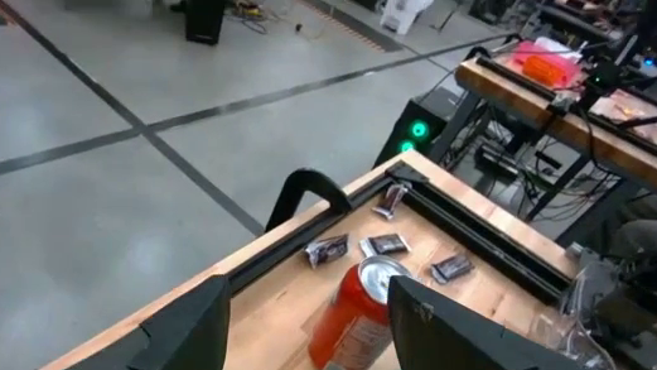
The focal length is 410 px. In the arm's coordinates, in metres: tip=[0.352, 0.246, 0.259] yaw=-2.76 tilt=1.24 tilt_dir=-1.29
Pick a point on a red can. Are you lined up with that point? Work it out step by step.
Red can: pixel (356, 325)
Spot straight below the gripper: below the picture
Gap right in the picture ≈ 0.108 m
Gap up in the picture ≈ 0.137 m
Picture right, in the arm's axes = (cos(yaw), sin(yaw)) = (cos(-2.76), sin(-2.76)) = (-0.928, -0.372)
Picture up, in the arm's axes = (-sin(yaw), cos(yaw)) = (0.372, -0.928)
Move = gap right · picture right + gap up · picture up = 0.108 · (-0.928, -0.372) + 0.137 · (0.372, -0.928) = (-0.049, -0.167) m
Target = tip + move = (0.352, 0.246) + (-0.049, -0.167) = (0.303, 0.079) m
Distance to move = √((-0.049)² + (-0.167)²) = 0.174 m
Lined up (within 0.02 m)? 0.174 ≥ 0.02, so no
